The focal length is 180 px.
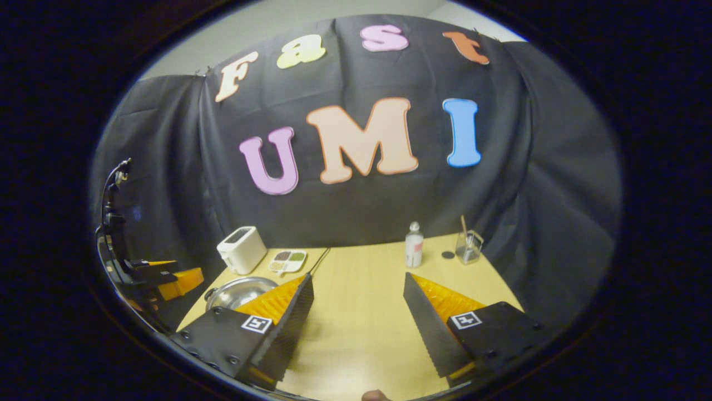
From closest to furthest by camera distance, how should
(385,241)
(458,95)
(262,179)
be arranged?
(458,95)
(262,179)
(385,241)

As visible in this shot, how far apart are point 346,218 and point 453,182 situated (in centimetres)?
46.9

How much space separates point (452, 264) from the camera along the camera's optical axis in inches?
21.58

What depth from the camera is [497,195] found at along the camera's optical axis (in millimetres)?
640

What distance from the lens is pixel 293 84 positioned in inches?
20.18

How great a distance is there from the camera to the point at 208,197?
2.524 feet

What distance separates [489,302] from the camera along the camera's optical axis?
328 millimetres

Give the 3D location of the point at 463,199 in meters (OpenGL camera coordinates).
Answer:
(0.451, 0.028, -0.662)

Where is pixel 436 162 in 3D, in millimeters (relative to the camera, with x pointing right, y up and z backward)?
(302, 181, -614)

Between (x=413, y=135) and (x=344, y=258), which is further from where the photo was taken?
(x=344, y=258)

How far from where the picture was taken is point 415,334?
0.314 m

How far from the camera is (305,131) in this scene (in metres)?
0.594

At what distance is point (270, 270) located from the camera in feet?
2.190

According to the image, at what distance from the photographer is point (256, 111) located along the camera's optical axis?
1.820 feet

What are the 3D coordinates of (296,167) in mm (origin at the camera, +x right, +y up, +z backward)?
(-236, 164, -655)

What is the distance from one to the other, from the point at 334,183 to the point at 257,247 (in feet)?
1.715

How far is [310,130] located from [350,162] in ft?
0.683

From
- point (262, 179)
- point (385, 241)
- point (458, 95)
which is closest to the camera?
point (458, 95)

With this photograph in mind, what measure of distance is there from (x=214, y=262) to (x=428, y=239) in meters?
1.159

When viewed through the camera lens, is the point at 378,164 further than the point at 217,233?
No

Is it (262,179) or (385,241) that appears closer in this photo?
(262,179)

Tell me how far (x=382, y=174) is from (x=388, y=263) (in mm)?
381

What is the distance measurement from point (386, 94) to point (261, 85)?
1.701 ft
